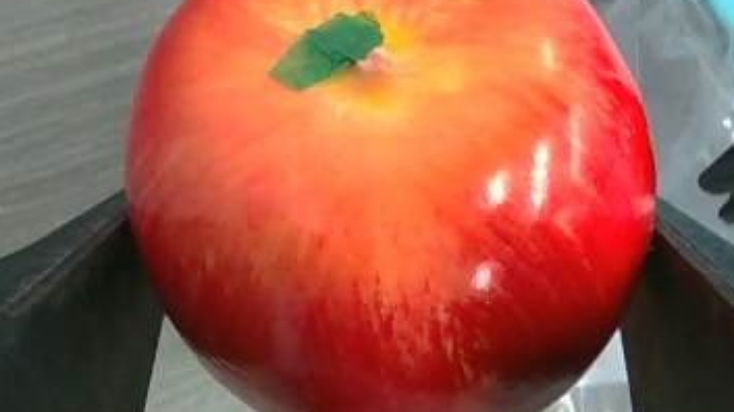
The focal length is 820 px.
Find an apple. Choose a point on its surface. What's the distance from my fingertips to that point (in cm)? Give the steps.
Where the fingertips would meet: pixel (385, 200), depth ≈ 14.9 cm
Apple: pixel (389, 165), depth ≈ 9.8 cm
Forward = object depth - fingertip depth = 9.8 - 14.9 = -5.1 cm
Right of the fingertips ≈ 0.1 cm
Down from the fingertips ≈ -1.0 cm
Distance = √(forward² + right² + down²) = √((-5.1)² + 0.1² + (-1.0)²) = 5.2 cm
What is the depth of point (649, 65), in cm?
43.2
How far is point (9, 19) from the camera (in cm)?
31.7
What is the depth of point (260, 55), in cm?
10.7
